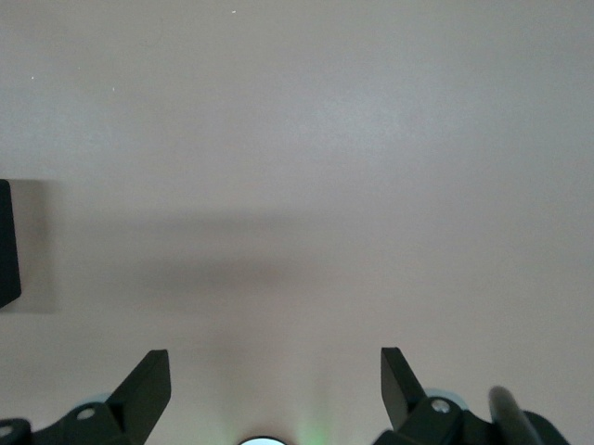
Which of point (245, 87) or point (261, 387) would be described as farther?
point (261, 387)

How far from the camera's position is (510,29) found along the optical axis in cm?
57.2

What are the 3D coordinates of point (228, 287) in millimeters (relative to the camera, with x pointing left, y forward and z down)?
(131, 665, 118)

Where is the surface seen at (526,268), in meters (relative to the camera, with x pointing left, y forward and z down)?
(-0.409, 0.640, 0.080)

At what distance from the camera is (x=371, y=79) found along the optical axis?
593mm

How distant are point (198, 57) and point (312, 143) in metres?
0.237

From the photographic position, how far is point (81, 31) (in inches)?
23.39

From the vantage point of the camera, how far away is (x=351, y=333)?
2.206ft

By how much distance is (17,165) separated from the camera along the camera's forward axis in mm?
637

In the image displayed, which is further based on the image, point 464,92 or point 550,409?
point 550,409

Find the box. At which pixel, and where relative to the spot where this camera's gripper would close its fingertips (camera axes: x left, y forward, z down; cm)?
[6,245], offset (51.3, 47.3, -2.2)

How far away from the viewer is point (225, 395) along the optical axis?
2.310ft

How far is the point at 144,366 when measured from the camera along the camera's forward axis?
13.8cm

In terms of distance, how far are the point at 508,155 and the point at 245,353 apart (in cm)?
59.2

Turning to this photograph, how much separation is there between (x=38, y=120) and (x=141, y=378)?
0.680 meters

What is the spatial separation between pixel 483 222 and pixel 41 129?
79.4 cm

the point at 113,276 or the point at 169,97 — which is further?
the point at 113,276

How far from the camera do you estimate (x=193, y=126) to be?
0.616 m
